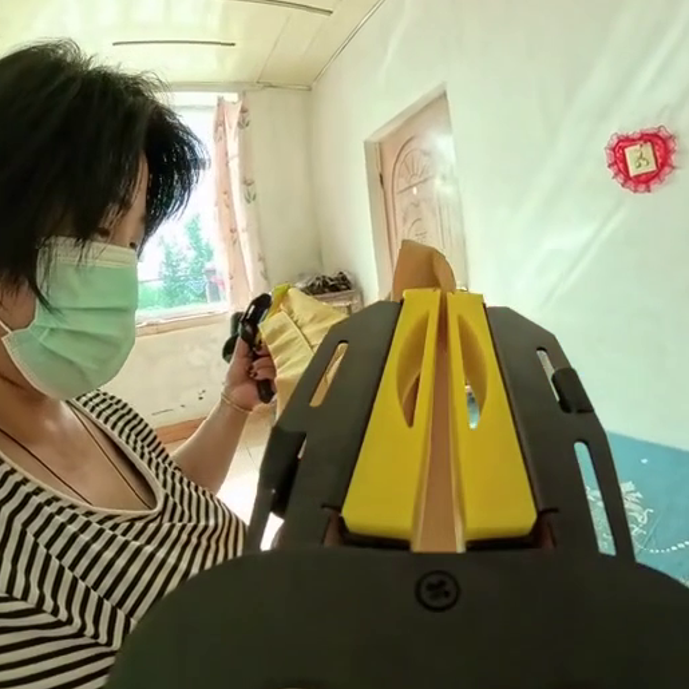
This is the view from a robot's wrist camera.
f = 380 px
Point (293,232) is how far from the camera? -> 3.54 m
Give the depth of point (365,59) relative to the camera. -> 2.30 m
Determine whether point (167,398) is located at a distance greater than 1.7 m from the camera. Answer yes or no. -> yes
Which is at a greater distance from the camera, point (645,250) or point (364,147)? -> point (364,147)
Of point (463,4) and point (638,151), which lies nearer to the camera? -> point (638,151)
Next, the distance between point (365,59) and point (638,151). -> 2.23 m
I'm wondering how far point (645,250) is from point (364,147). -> 2.23 m
